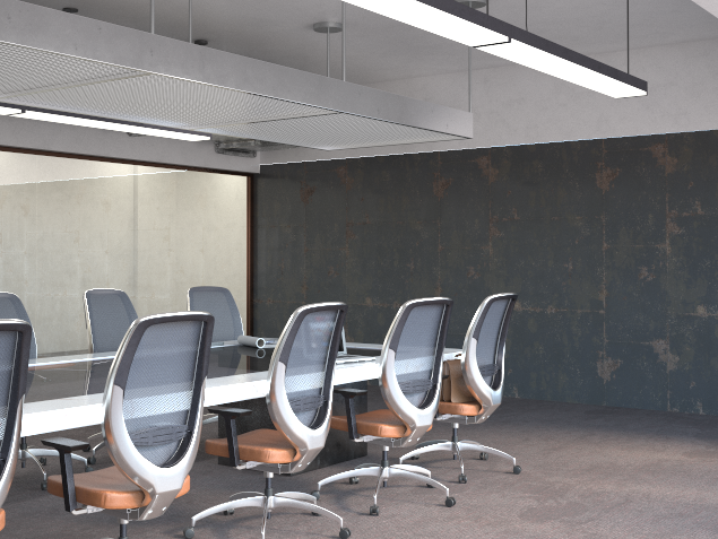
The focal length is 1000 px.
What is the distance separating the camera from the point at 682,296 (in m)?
9.21

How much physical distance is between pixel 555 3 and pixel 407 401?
3.77 metres

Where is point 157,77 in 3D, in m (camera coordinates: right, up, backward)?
(-1.04, 0.99, -5.13)

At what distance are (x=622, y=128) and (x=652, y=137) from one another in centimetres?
31

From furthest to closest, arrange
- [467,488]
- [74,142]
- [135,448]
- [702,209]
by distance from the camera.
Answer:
1. [74,142]
2. [702,209]
3. [467,488]
4. [135,448]

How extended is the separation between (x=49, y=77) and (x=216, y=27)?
3491 millimetres

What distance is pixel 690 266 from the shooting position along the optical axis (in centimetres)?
916

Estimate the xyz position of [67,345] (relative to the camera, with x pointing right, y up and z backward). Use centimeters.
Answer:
(-289, -75, -986)

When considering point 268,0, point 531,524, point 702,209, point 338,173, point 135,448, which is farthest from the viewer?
point 338,173

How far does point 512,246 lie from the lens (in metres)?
10.2

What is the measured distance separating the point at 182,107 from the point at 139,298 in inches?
191

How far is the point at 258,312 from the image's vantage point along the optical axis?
39.6 ft

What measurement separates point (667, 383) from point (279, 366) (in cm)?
558

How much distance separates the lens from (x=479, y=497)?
5.84 m

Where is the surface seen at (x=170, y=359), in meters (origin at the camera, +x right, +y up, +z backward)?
(-0.76, -0.37, -4.04)

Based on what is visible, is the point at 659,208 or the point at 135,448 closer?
the point at 135,448

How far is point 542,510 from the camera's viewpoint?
18.3 ft

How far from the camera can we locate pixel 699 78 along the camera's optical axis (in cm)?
910

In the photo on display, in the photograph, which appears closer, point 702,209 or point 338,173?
point 702,209

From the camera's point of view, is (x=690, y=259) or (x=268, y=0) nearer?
(x=268, y=0)

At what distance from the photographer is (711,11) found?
15.7 feet

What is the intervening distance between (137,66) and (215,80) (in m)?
0.55

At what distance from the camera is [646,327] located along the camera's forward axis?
9400 mm
